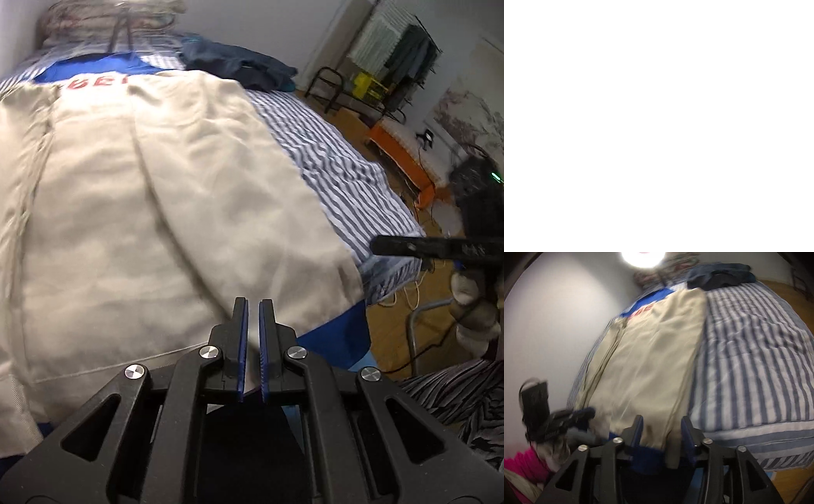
> At what distance from the camera does the spot at pixel [730, 325] appear in cm? Reply in plain English.
The camera is separated from the spot at pixel [730, 325] by 19.5cm.
> How far does the spot at pixel [704, 466] lie from the point of view of this shot in cm? Reply in plain English.
In camera coordinates, the spot at pixel [704, 466] has a depth of 5.6cm.
> From the camera, how far is the spot at pixel [592, 348] in cm? Reply in plain English.
The distance between the lens and the spot at pixel [592, 348] is 60.4cm.
> Any idea how far the spot at pixel [730, 325] is from the spot at pixel [604, 326] in cm? Reply in plain English.
The estimated distance from the spot at pixel [604, 326] to the spot at pixel [730, 325] is 85.6cm.
> Based on this photo, what's the distance between the spot at pixel [739, 328] and the spot at pixel [619, 343] in cm? Reply in plain English.
Between the spot at pixel [739, 328] and the spot at pixel [619, 343], the distance is 36.4cm.
> Tell me the distance between the camera and the spot at pixel [729, 331]. (Unit: cm) Reply in plain English.
The spot at pixel [729, 331] appears at a camera distance of 19.1cm.
